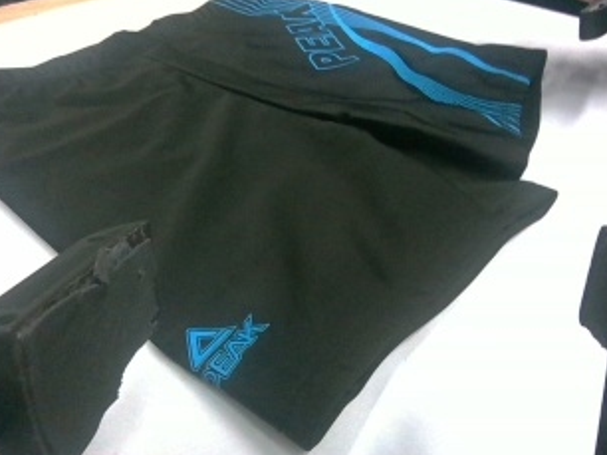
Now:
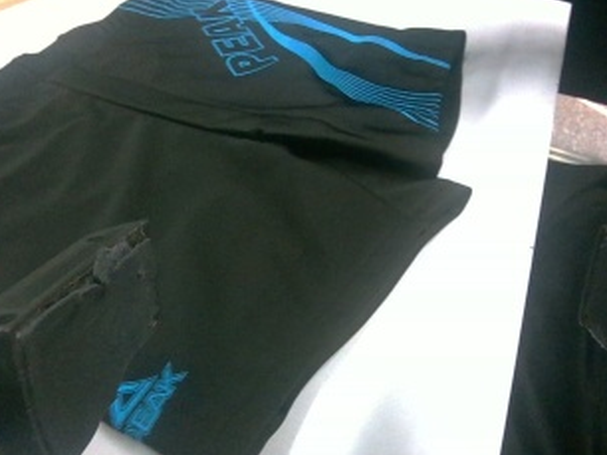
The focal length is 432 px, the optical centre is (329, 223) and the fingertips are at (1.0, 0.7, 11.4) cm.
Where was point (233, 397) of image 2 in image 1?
[315, 355]
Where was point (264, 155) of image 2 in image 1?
[347, 138]
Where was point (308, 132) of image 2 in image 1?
[393, 120]
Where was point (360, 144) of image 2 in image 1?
[444, 136]
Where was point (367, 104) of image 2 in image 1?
[449, 105]
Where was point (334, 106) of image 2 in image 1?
[416, 102]
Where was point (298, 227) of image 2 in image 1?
[379, 208]
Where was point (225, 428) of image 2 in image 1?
[306, 383]
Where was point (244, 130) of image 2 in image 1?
[329, 112]
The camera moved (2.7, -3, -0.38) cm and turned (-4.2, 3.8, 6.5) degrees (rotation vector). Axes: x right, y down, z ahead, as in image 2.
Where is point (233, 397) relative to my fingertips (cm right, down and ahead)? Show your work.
In image 1: (315, 355)
Lens distortion: small
Without the rotation = (315, 355) rotated by (4.2, -3.8, -6.5) degrees = (300, 324)
Shift in y = 324 - 397 = -73 px
Pixels from centre = 324 - 223 = 101 px
Depth = (focal length × move down - pixels from centre × move ahead) / shift = (432 × (-3) - 101 × (-0.38)) / (-73) = (-1296 - (-38.38)) / (-73) = -1257.62 / (-73) = 17.2 cm
Right of the camera = (x - centre x) × depth / focal length = (233 - 329) × 17.2 / 432 = -3.8 cm
Down from the camera = (y - centre y) × depth / focal length = (397 - 223) × 17.2 / 432 = 6.9 cm
Offset = (right, down, depth) - fingertips = (-3.8, 6.9, 17.2) - (1.0, 0.7, 11.4) = (-4.8, 6.2, 5.8) cm
Would the fingertips close on that exact spot? no
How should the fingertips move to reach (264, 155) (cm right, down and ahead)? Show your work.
In image 1: (347, 138)
Lens distortion: small
Without the rotation = (347, 138) rotated by (4.2, -3.8, -6.5) degrees = (307, 105)
Shift in y = 105 - 155 = -50 px
Pixels from centre = 105 - 223 = -118 px
Depth = (focal length × move down - pixels from centre × move ahead) / shift = (432 × (-3) - (-118) × (-0.38)) / (-50) = (-1296 - 44.84) / (-50) = -1340.84 / (-50) = 26.8 cm
Right of the camera = (x - centre x) × depth / focal length = (264 - 329) × 26.8 / 432 = -4.0 cm
Down from the camera = (y - centre y) × depth / focal length = (155 - 223) × 26.8 / 432 = -4.2 cm
Offset = (right, down, depth) - fingertips = (-4.0, -4.2, 26.8) - (1.0, 0.7, 11.4) = (-5.0, -4.9, 15.4) cm
Would the fingertips close on that exact spot? no
